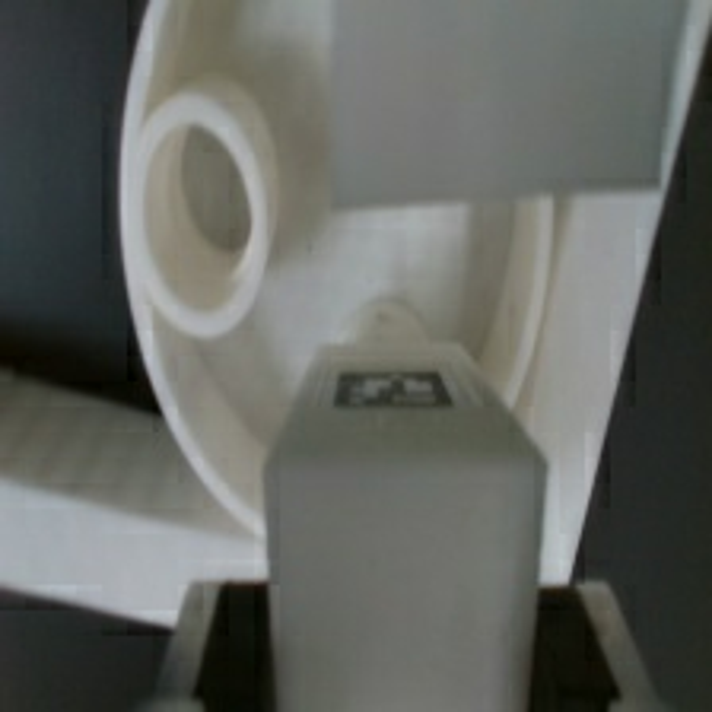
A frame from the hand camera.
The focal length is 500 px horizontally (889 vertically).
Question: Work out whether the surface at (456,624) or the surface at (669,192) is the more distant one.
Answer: Of the surface at (456,624) and the surface at (669,192), the camera is farther from the surface at (669,192).

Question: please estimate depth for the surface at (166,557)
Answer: The surface at (166,557) lies at roughly 0.141 metres from the camera.

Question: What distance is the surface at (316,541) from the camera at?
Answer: From the lens, the surface at (316,541) is about 0.067 metres away.

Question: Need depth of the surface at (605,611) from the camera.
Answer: The surface at (605,611) lies at roughly 0.078 metres from the camera.

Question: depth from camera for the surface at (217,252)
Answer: From the viewpoint of this photo, the surface at (217,252) is 0.145 metres away.

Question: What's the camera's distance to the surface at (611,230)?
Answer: In this image, the depth of the surface at (611,230) is roughly 0.116 metres.

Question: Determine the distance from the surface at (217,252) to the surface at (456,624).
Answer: Measured point to point, the surface at (217,252) and the surface at (456,624) are 0.101 metres apart.

